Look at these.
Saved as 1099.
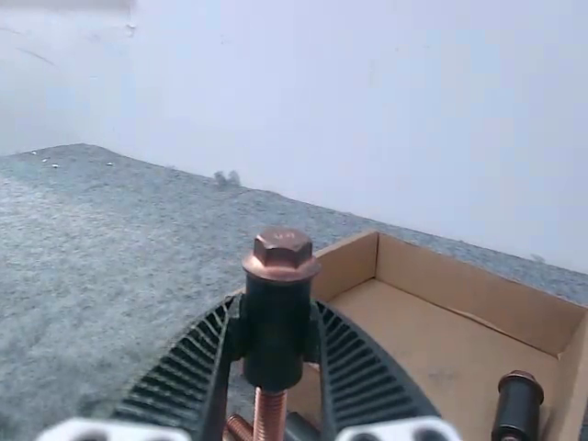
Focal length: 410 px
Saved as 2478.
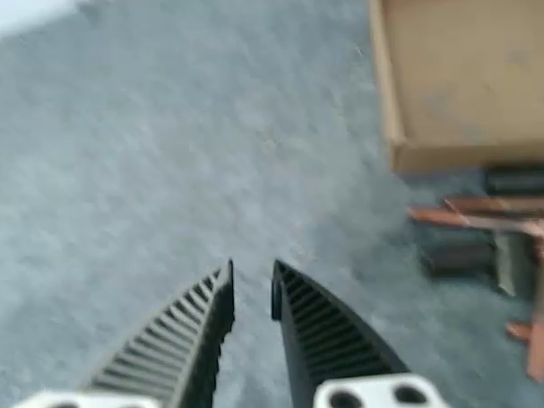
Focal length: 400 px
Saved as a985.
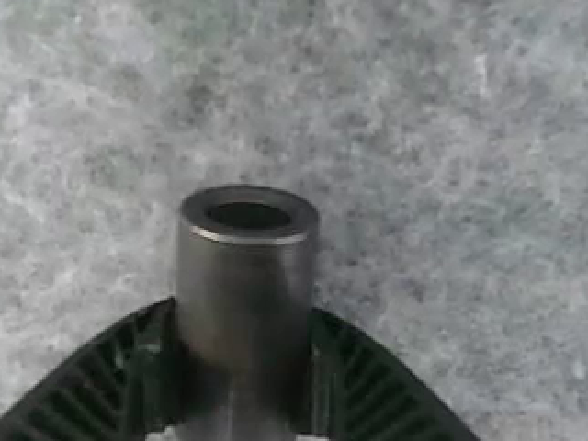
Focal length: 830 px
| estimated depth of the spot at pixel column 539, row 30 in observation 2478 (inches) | 9.6 |
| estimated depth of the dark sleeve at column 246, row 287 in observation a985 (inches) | 4.2 |
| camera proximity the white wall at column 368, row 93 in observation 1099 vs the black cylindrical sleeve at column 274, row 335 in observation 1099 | black cylindrical sleeve |
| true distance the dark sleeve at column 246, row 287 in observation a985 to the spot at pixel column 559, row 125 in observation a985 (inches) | 2.0 |
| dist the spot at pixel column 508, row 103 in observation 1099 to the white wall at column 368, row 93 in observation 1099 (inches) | 5.1 |
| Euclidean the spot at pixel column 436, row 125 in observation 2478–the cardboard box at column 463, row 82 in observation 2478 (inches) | 1.3 |
